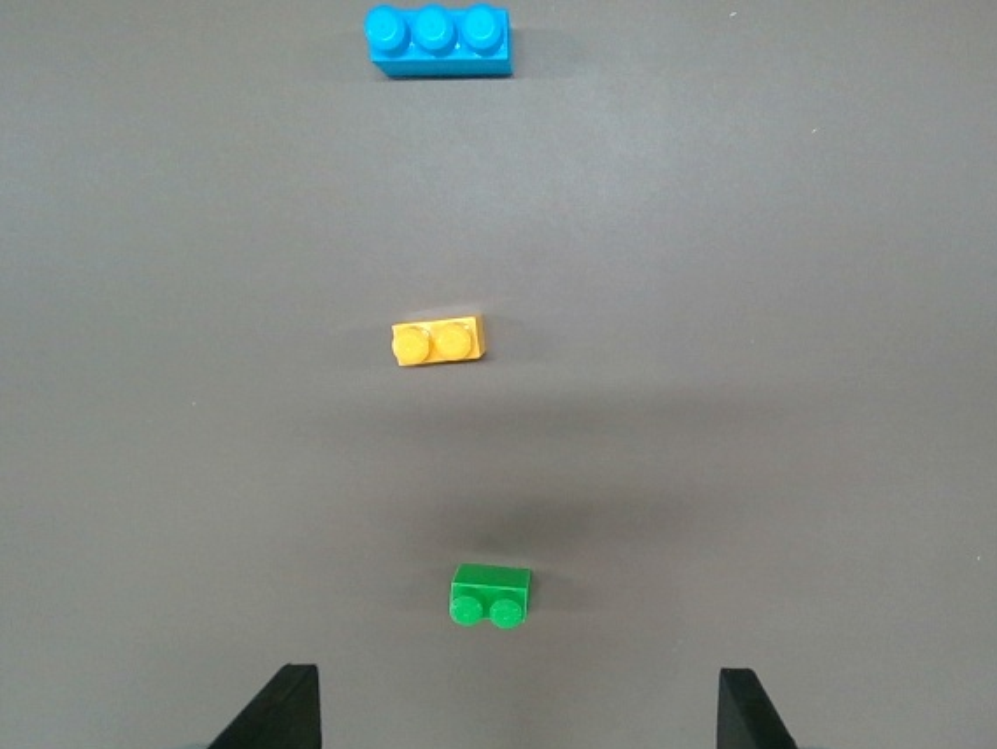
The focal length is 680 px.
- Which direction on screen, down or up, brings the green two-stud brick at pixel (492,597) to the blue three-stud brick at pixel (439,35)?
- up
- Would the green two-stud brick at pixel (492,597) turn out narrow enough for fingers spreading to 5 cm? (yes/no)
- no
